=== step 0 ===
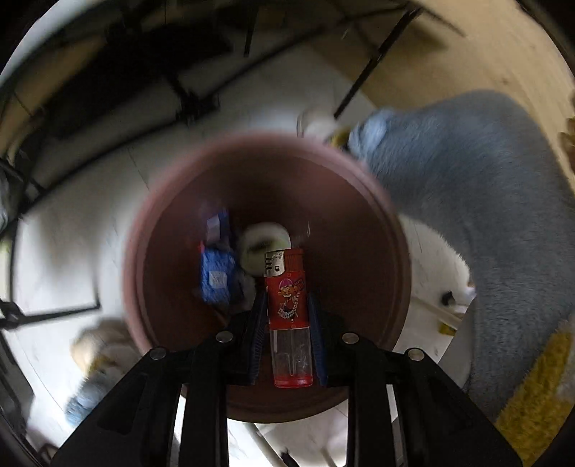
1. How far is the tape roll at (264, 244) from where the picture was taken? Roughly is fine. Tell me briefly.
Roughly 32cm from the viewpoint.
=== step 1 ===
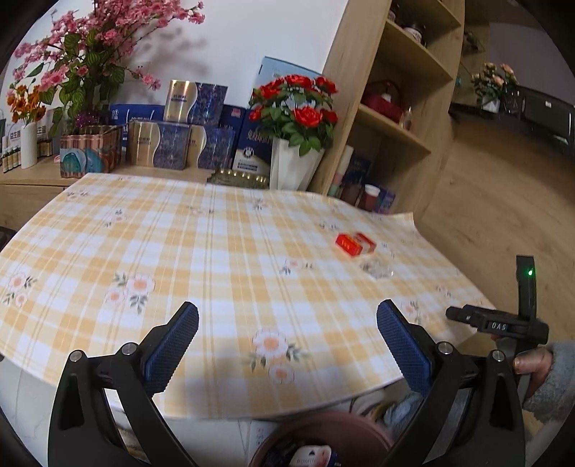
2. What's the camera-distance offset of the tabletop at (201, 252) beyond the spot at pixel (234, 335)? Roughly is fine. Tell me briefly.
The tabletop at (201, 252) is 10cm farther back.
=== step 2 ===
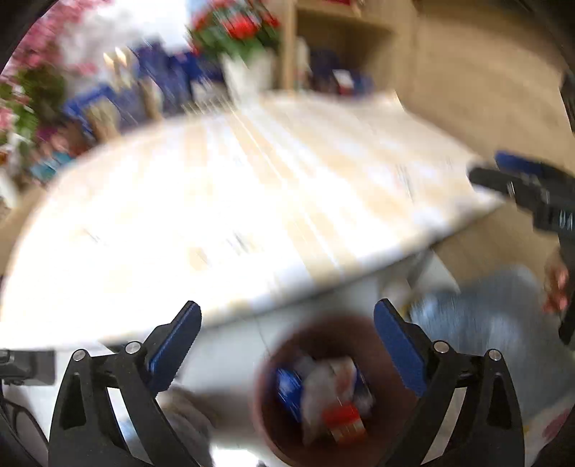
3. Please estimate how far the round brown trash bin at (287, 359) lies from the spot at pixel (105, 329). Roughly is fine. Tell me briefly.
They're about 28cm apart.
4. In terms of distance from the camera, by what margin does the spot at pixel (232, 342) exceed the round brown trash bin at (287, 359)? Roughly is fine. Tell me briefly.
The spot at pixel (232, 342) is farther by 27cm.
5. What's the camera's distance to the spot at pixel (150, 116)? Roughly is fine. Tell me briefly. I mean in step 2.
Its depth is about 62cm.
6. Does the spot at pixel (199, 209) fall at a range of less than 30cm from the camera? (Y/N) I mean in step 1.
N
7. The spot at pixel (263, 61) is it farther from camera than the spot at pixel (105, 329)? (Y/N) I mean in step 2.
Y
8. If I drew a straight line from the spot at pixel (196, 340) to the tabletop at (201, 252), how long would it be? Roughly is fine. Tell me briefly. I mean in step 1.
The distance is about 16cm.
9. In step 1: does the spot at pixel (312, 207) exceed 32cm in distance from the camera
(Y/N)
Y
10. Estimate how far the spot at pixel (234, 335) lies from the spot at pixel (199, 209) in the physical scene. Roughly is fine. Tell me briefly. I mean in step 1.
They're about 30cm apart.
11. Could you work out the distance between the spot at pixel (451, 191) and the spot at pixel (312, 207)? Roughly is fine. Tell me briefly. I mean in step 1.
Around 64cm, point to point.
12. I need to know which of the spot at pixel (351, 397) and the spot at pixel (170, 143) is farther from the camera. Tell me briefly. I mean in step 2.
The spot at pixel (170, 143), I'd say.
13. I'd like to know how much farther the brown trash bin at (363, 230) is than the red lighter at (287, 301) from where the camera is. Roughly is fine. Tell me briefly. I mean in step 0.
Approximately 11cm.
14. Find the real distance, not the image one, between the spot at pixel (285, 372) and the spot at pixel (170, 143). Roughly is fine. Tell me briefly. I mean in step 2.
50cm or so.
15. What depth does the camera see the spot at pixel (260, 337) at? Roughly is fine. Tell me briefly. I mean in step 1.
I'd estimate 23cm.
